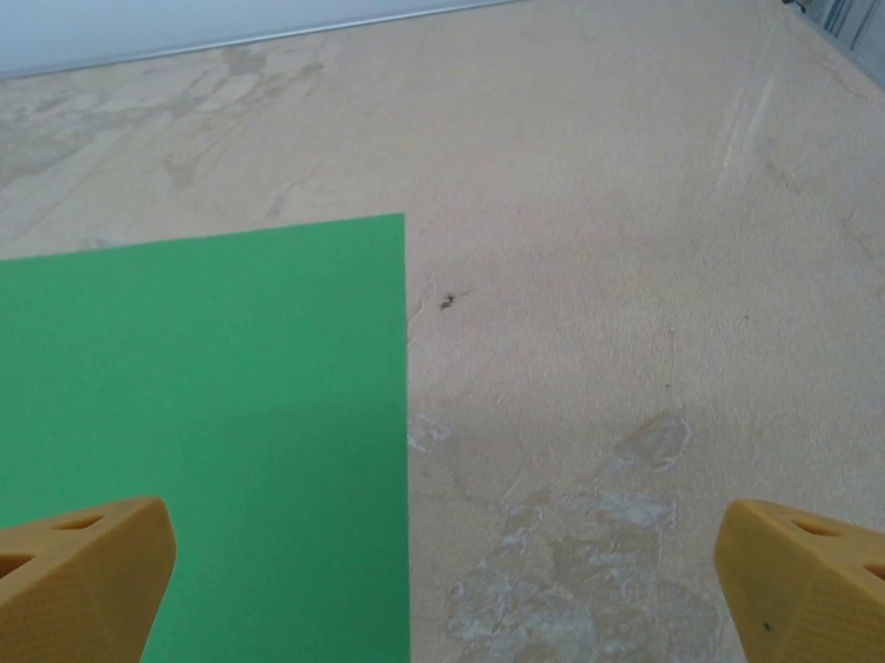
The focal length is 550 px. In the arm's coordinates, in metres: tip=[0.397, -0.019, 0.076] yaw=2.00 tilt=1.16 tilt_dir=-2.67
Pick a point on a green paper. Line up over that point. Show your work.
Green paper: at (219, 376)
Where the gripper would land: (466, 609)
Error right in the image ≈ -0.088 m
Error up in the image ≈ 0.078 m
Image right, in the arm's axes = (cos(yaw), sin(yaw)) = (cos(2.00), sin(2.00)) = (-0.416, 0.909)
Image up, in the arm's axes = (-sin(yaw), cos(yaw)) = (-0.909, -0.416)
Move = error right × image right + error up × image up = -0.088 × (-0.416, 0.909) + 0.078 × (-0.909, -0.416) = (-0.034, -0.112) m
Goal = tip + move = (0.397, -0.019) + (-0.034, -0.112) = (0.363, -0.131) m
Distance to move = √((-0.034)² + (-0.112)²) = 0.117 m
Lined up before moving (within 0.02 m)? 0.117 ≥ 0.02, so no
